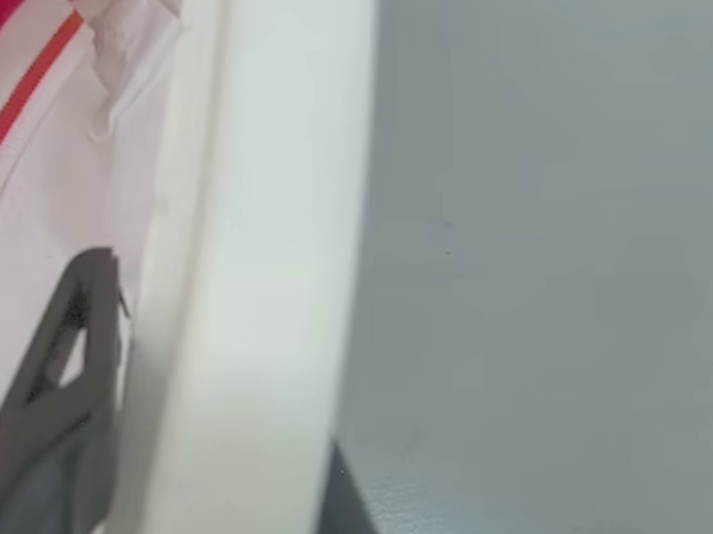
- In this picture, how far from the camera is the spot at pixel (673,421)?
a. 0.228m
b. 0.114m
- a
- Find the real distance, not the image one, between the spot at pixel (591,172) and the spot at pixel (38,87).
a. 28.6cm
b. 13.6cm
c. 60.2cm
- b
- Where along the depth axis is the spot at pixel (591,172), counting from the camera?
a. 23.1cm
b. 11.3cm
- a
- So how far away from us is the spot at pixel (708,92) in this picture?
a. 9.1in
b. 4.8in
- a
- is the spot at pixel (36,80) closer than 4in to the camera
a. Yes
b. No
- b
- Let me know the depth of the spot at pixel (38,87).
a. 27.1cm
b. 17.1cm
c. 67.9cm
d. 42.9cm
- b
